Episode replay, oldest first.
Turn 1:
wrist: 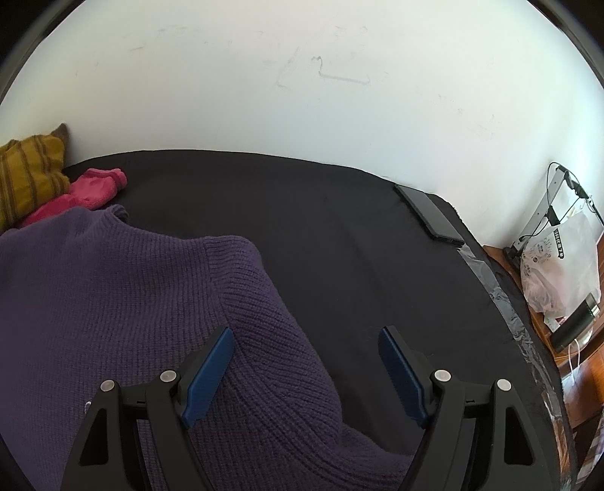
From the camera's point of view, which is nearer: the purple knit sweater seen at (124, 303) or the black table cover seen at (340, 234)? The purple knit sweater
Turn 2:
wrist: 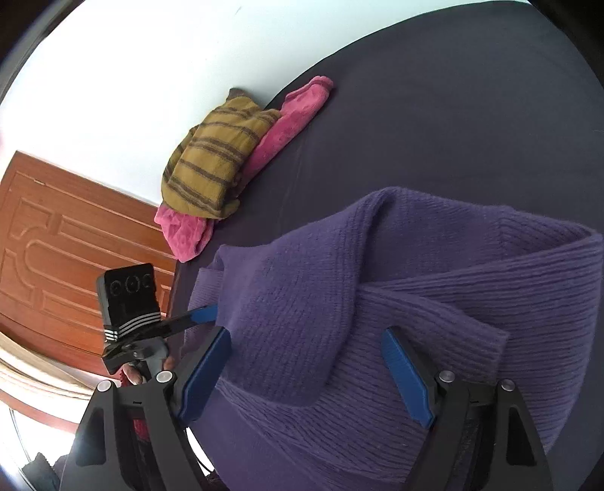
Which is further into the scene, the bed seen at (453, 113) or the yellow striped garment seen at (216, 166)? The yellow striped garment
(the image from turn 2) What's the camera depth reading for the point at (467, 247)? Approx. 100 mm
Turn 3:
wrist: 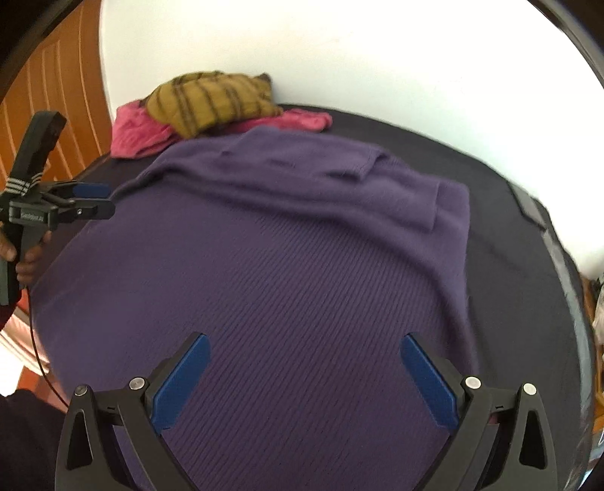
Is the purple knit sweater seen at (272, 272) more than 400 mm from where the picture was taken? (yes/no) No
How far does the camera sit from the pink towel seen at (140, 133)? Approx. 365 mm
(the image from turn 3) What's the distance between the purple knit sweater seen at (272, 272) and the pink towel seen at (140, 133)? Approx. 493 mm
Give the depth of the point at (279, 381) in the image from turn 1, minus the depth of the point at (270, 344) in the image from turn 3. -45 mm
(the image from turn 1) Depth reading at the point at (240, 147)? Approx. 343 mm
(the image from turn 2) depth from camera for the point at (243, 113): Approx. 356 mm
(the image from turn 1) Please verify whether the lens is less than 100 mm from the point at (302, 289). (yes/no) No
